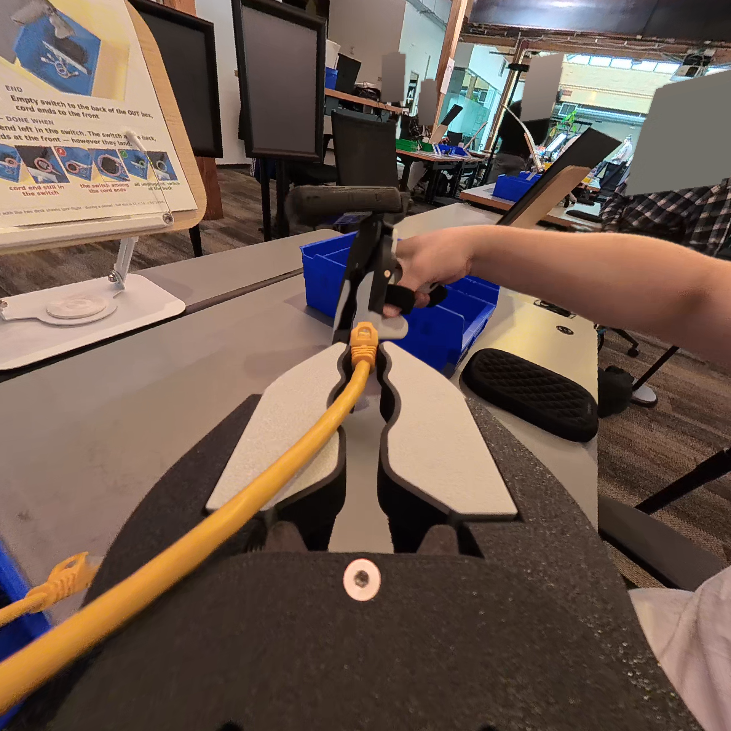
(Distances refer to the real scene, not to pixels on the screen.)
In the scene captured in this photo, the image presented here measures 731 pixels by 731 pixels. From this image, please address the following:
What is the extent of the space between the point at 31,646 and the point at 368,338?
0.110m

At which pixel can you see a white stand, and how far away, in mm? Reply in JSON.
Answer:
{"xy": [79, 300], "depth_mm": 429}

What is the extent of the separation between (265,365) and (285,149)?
2.662 ft

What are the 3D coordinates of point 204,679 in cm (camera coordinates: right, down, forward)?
(-2.1, 4.0, 3.9)

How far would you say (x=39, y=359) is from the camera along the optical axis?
1.133 feet

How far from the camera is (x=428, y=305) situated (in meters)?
0.362

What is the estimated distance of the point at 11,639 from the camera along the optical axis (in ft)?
0.598

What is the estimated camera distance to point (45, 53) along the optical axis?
0.289m

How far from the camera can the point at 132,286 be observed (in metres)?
0.495

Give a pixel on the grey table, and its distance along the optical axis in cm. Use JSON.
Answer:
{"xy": [118, 395], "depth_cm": 33.2}

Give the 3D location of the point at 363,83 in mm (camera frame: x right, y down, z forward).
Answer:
(-18, -2435, 2652)

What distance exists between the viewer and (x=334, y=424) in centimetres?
8.2

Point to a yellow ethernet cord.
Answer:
(276, 466)

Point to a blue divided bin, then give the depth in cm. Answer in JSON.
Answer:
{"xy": [439, 332], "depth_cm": 42.0}

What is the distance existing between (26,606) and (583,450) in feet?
1.666

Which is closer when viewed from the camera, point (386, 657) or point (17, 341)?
point (386, 657)

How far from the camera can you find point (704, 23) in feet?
12.010

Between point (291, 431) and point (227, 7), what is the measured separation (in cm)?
625.7

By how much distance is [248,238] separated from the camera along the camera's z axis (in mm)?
2690

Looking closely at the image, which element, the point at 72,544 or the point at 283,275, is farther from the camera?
the point at 283,275

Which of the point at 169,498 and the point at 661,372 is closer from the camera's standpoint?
the point at 169,498
